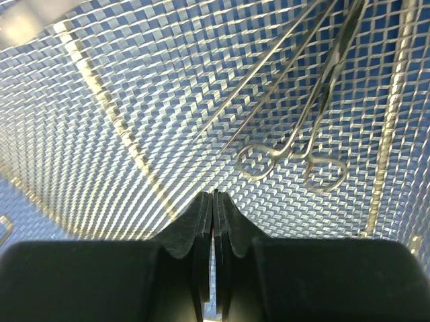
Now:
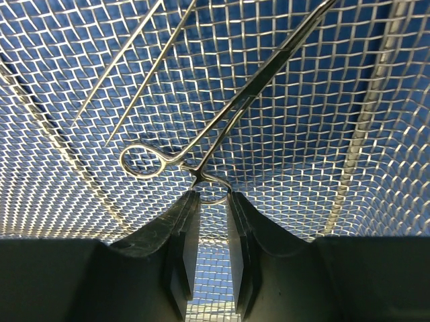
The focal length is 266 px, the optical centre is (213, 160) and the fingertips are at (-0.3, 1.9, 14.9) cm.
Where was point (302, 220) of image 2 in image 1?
[343, 217]
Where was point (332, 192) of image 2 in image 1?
[369, 189]
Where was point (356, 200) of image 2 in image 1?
[394, 196]
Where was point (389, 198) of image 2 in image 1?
[423, 190]
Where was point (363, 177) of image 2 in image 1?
[396, 172]
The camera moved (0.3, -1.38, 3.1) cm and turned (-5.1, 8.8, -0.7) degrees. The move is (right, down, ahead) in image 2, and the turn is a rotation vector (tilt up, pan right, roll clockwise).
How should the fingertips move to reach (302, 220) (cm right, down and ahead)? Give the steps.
In image 1: (343, 217)
Lens distortion: small
Corrected for the turn = (343, 217) rotated by (5.1, -8.8, 0.7) degrees = (294, 191)
Disparity in y = 191 − 220 = -29 px
Pixels from centre = 191 − 160 = 31 px
Depth = (focal length × move down − pixels from centre × move ahead) ÷ disparity = (266 × (-1.38) − 31 × 3.1) ÷ (-29) = (-367.08 − 96.1) ÷ (-29) = -463.18 ÷ (-29) = 16.0 cm
Right of the camera = (x − centre x) × depth ÷ focal length = (302 − 213) × 16.0 ÷ 266 = 5.4 cm
Down from the camera = (y − centre y) × depth ÷ focal length = (220 − 160) × 16.0 ÷ 266 = 3.6 cm
From the fingertips = (right, down, depth) − fingertips = (5.4, 3.6, 16.0) − (-0.3, 1.9, 14.9) = (5.7, 1.7, 1.1) cm
If I closed now, would that point be between the fingertips? no
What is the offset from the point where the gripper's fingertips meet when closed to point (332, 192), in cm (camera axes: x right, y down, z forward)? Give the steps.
In image 1: (369, 189)
Lens distortion: small
Corrected for the turn = (369, 189) rotated by (5.1, -8.8, 0.7) degrees = (317, 165)
Disparity in y = 165 − 192 = -27 px
Pixels from centre = 165 − 160 = 5 px
Depth = (focal length × move down − pixels from centre × move ahead) ÷ disparity = (266 × (-1.38) − 5 × 3.1) ÷ (-27) = (-367.08 − 15.5) ÷ (-27) = -382.58 ÷ (-27) = 14.2 cm
Right of the camera = (x − centre x) × depth ÷ focal length = (332 − 213) × 14.2 ÷ 266 = 6.4 cm
Down from the camera = (y − centre y) × depth ÷ focal length = (192 − 160) × 14.2 ÷ 266 = 1.7 cm
From the fingertips = (right, down, depth) − fingertips = (6.4, 1.7, 14.2) − (-0.3, 1.9, 14.9) = (6.7, -0.2, -0.7) cm
If I closed now, would that point be between the fingertips? no
